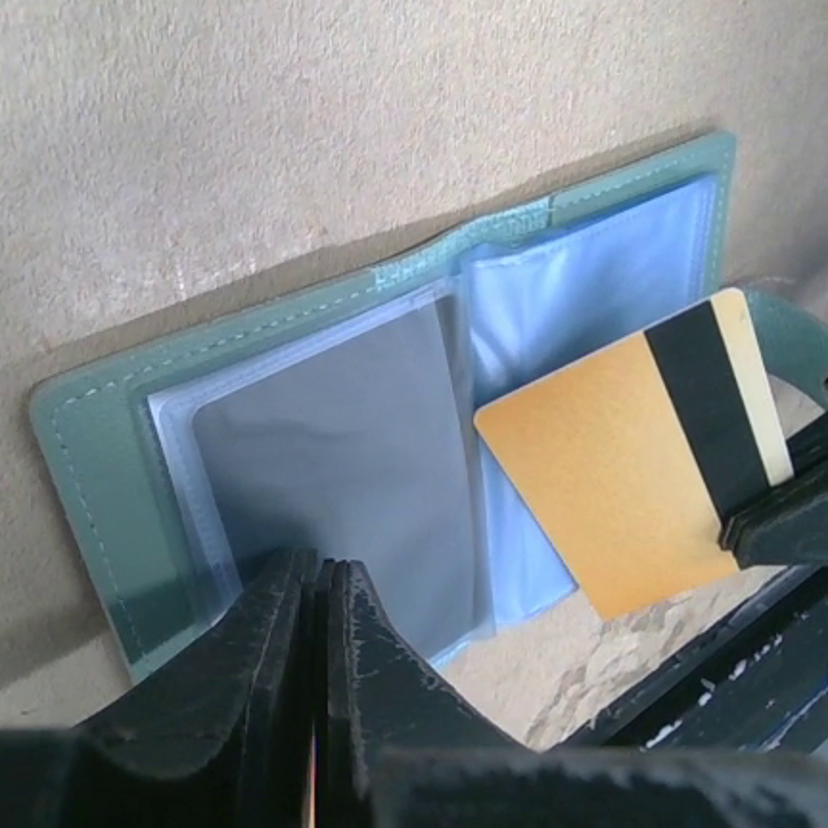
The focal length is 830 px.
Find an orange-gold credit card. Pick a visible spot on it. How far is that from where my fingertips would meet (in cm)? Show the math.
Where the fingertips would meet: pixel (320, 570), depth: about 14.8 cm
Orange-gold credit card: pixel (635, 443), depth: about 17.3 cm
Forward = object depth - fingertip depth = 17.3 - 14.8 = 2.5 cm
Right of the fingertips: about 6.5 cm
Down from the fingertips: about -2.2 cm
Distance = sqrt(forward^2 + right^2 + down^2) = sqrt(2.5^2 + 6.5^2 + (-2.2)^2) = 7.3 cm
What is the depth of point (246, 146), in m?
0.124
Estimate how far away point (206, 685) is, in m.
0.085
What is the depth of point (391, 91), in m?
0.134
